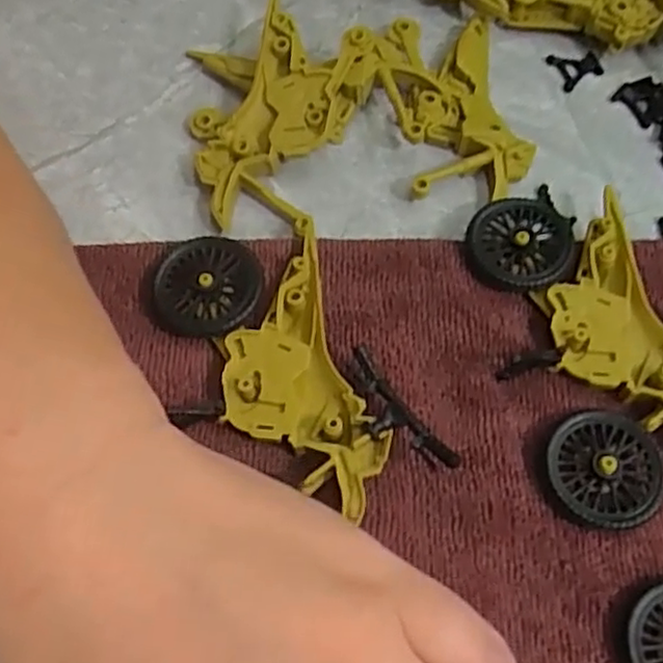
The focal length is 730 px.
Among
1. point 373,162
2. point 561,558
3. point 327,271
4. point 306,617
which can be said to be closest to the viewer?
point 306,617

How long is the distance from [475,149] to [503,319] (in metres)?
0.073

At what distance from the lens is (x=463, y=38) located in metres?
0.315

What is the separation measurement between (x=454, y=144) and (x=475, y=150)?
11mm

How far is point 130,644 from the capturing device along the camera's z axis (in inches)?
5.08

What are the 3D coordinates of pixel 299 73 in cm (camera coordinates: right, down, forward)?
(-1.3, -10.2, 28.6)

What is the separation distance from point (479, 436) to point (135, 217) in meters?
0.152

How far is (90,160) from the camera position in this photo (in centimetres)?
29.0

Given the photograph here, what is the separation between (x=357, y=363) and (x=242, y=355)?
0.039 metres

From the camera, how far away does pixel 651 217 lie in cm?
28.5

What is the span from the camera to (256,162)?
0.277 m

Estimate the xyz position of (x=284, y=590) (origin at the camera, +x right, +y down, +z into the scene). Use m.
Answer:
(-0.009, 0.049, 0.140)

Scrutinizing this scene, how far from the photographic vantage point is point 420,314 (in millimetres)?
257

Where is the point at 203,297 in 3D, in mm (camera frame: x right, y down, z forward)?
(-44, -12, 249)

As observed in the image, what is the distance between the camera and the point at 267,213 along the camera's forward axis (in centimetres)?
28.0

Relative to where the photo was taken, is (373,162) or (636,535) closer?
(636,535)

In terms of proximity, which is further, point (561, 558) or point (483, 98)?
point (483, 98)

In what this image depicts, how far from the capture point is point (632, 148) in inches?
11.76

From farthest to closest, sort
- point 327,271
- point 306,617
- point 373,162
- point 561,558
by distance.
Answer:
point 373,162, point 327,271, point 561,558, point 306,617

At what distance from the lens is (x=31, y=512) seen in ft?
0.446

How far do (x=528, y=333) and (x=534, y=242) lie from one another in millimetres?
33

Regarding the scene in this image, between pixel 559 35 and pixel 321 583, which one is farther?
pixel 559 35

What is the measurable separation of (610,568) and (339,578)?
0.376 ft
